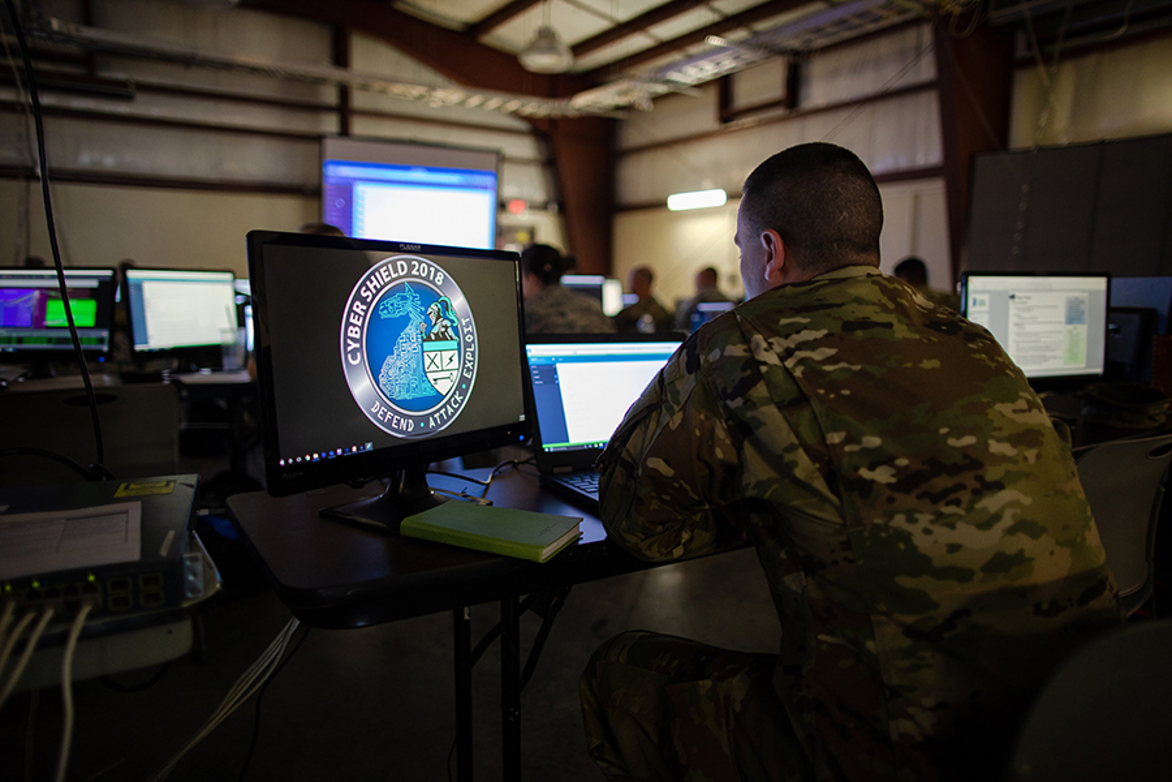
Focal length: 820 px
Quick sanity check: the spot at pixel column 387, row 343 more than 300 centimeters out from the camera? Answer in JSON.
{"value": false}

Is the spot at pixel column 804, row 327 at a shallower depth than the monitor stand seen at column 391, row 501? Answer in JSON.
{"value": true}

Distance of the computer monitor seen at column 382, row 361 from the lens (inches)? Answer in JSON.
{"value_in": 55.1}

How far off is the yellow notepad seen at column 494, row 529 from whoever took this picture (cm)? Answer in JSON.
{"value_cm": 133.1}

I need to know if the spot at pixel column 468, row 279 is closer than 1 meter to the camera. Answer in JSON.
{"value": false}

